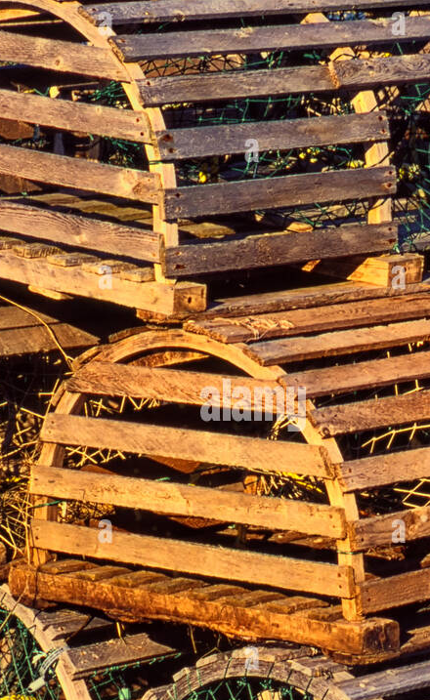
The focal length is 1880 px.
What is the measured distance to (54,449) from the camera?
6.68 metres

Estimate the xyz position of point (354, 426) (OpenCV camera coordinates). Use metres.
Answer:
(0.43, 0.24, 5.81)

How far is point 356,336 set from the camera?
6.11 metres

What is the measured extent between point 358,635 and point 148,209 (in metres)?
2.25

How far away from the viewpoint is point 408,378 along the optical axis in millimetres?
6000

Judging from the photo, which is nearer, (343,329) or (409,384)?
(343,329)

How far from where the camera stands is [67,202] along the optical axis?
24.4 feet

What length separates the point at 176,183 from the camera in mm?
6009

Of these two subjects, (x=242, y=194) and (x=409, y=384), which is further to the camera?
(x=409, y=384)

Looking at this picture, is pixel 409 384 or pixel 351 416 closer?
pixel 351 416

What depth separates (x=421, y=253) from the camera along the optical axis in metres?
6.74

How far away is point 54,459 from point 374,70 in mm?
1756

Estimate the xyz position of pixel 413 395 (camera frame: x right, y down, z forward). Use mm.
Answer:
(638, 147, 6028)

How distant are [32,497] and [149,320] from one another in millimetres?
1154

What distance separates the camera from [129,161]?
27.2 ft

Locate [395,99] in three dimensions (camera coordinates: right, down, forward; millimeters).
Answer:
(756, -1050, 7941)

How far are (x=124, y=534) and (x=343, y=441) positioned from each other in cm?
128

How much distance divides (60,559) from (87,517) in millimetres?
305

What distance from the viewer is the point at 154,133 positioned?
594 cm

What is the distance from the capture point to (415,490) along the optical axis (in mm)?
6972

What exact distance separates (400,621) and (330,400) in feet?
3.61
